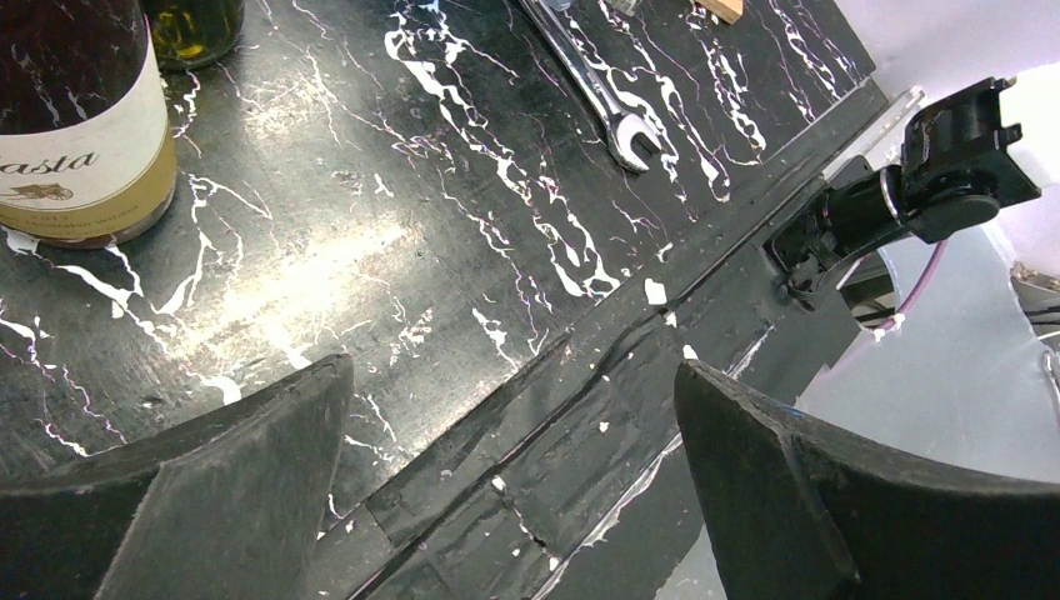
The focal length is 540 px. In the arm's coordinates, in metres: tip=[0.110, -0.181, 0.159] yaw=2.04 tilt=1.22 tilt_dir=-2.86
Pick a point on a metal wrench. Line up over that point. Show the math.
Metal wrench: pixel (624, 124)
Where the gripper would land: (384, 417)
Gap right in the image ≈ 0.156 m
Gap up in the image ≈ 0.217 m
Image right, in the arm's axes = (cos(yaw), sin(yaw)) = (cos(2.04), sin(2.04)) = (-0.452, 0.892)
Image up, in the arm's axes = (-sin(yaw), cos(yaw)) = (-0.892, -0.452)
Move = gap right × image right + gap up × image up = 0.156 × (-0.452, 0.892) + 0.217 × (-0.892, -0.452) = (-0.264, 0.041) m
New position = tip + move = (0.110, -0.181) + (-0.264, 0.041) = (-0.154, -0.140) m
Length of the move = √((-0.264)² + 0.041²) = 0.267 m
Lined up before moving (within 0.02 m)? 0.267 ≥ 0.02, so no
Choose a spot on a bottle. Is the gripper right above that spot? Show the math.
Bottle: pixel (86, 138)
Where the gripper would land: (384, 417)
Gap right in the image ≈ -0.121 m
Gap up in the image ≈ 0.071 m
Image right, in the arm's axes = (cos(yaw), sin(yaw)) = (cos(2.04), sin(2.04)) = (-0.452, 0.892)
Image up, in the arm's axes = (-sin(yaw), cos(yaw)) = (-0.892, -0.452)
Move = gap right × image right + gap up × image up = -0.121 × (-0.452, 0.892) + 0.071 × (-0.892, -0.452) = (-0.009, -0.140) m
New position = tip + move = (0.110, -0.181) + (-0.009, -0.140) = (0.101, -0.321) m
Length of the move = √((-0.009)² + (-0.140)²) = 0.140 m
Lined up (within 0.02 m)? 0.140 ≥ 0.02, so no
